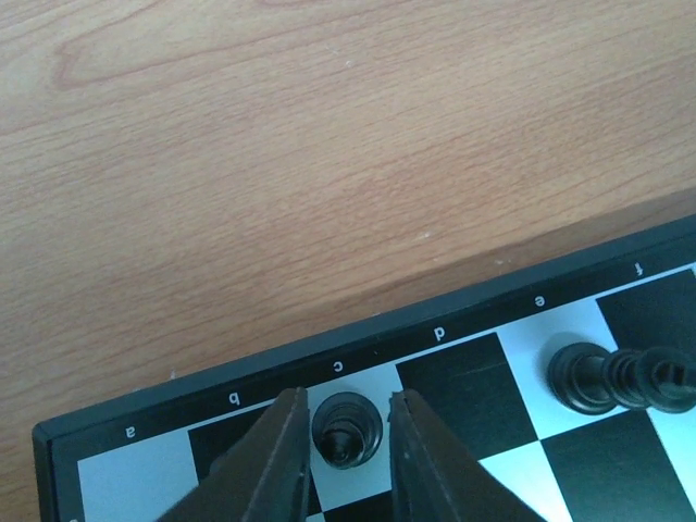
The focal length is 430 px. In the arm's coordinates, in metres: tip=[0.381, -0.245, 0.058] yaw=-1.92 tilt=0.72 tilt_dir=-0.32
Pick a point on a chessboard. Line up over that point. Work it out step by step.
Chessboard: at (620, 464)
Going straight down, the gripper lands at: (352, 413)
Error right in the image ≈ 0.072 m
Error up in the image ≈ -0.014 m
Image right, in the arm's axes = (cos(yaw), sin(yaw)) = (cos(-1.92), sin(-1.92)) = (-0.342, -0.940)
Image up, in the arm's axes = (-sin(yaw), cos(yaw)) = (0.940, -0.342)
Move = error right × image right + error up × image up = 0.072 × (-0.342, -0.940) + (-0.014) × (0.940, -0.342) = (-0.038, -0.063) m
New position = tip + move = (0.381, -0.245) + (-0.038, -0.063) = (0.343, -0.308) m
Distance to move = √((-0.038)² + (-0.063)²) = 0.074 m
Lined up before moving (within 0.02 m)? 0.074 ≥ 0.02, so no
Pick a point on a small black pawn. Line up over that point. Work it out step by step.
Small black pawn: at (593, 380)
Going straight down, the gripper lands at: (352, 413)
Error right in the image ≈ 0.061 m
Error up in the image ≈ 0.008 m
Image right, in the arm's axes = (cos(yaw), sin(yaw)) = (cos(-1.92), sin(-1.92)) = (-0.342, -0.940)
Image up, in the arm's axes = (-sin(yaw), cos(yaw)) = (0.940, -0.342)
Move = error right × image right + error up × image up = 0.061 × (-0.342, -0.940) + 0.008 × (0.940, -0.342) = (-0.013, -0.060) m
New position = tip + move = (0.381, -0.245) + (-0.013, -0.060) = (0.368, -0.305) m
Distance to move = √((-0.013)² + (-0.060)²) = 0.061 m
Lined up before moving (within 0.02 m)? 0.061 ≥ 0.02, so no
